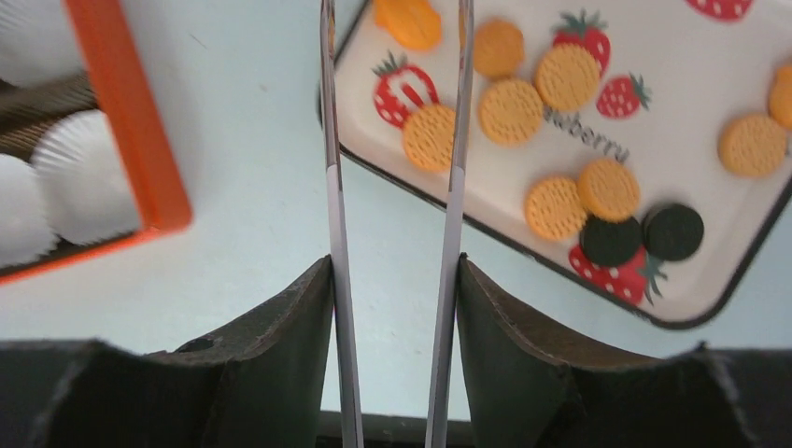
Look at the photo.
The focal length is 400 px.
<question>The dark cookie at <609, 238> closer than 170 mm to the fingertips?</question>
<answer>Nope</answer>
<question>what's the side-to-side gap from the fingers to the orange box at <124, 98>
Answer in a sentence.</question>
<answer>Taken left-right from the claw, the orange box is located 174 mm to the left.</answer>
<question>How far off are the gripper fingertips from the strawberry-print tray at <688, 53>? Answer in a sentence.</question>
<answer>From the end effector fingertips to the strawberry-print tray it is 311 mm.</answer>
